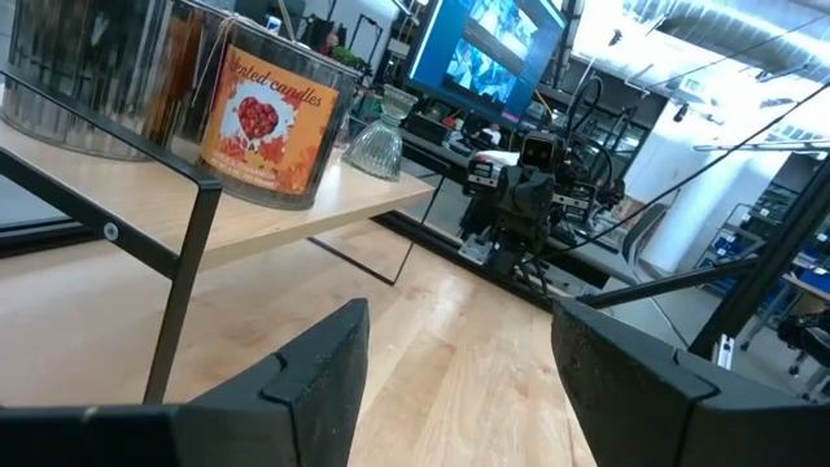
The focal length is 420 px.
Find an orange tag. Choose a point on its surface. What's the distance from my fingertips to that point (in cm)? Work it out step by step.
Where the fingertips would meet: at (457, 311), depth ~ 11.0 cm
Orange tag: at (272, 104), depth ~ 22.7 cm
Forward = object depth - fingertip depth = 22.7 - 11.0 = 11.7 cm
Right of the fingertips ~ -8.9 cm
Down from the fingertips ~ -9.2 cm
Distance = sqrt(forward**2 + right**2 + down**2) = sqrt(11.7**2 + (-8.9)**2 + (-9.2)**2) = 17.3 cm
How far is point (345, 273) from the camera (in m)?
0.555
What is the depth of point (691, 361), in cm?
6.9
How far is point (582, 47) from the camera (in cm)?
437.4
